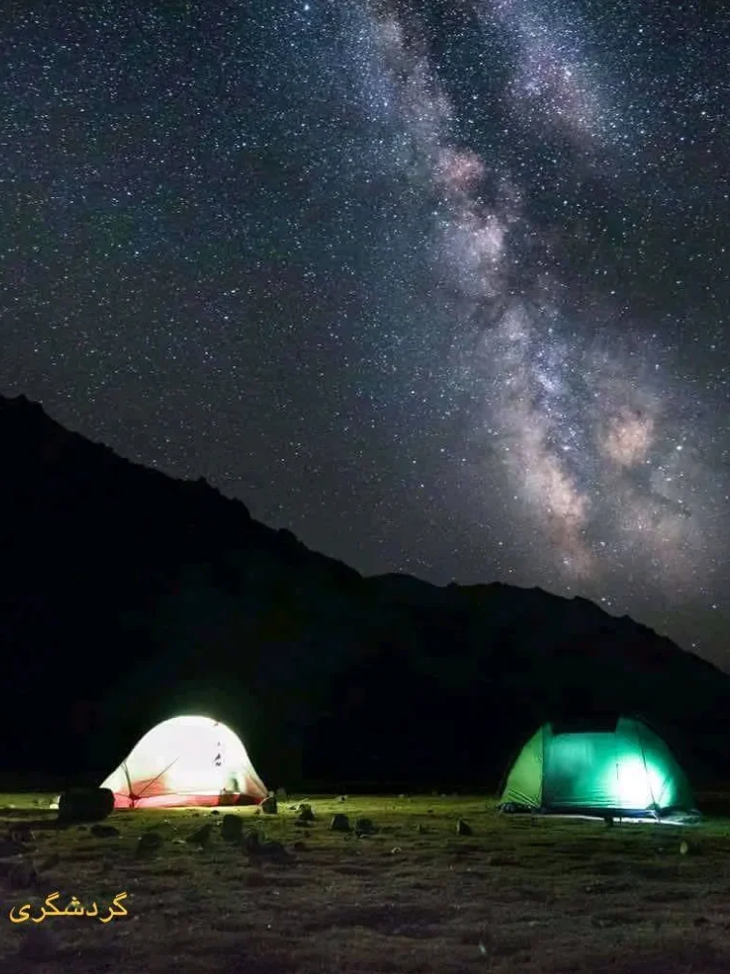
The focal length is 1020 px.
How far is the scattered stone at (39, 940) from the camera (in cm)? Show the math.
Opposite edges: (19, 944), (59, 945)
Real size ≈ 29.5 cm
Size in pixels = √((59 − 19)² + (945 − 944)²) = 40 px
Distance = focal length × real size / size in pixels = 1020 × 29.5 / 40 = 752.2 cm
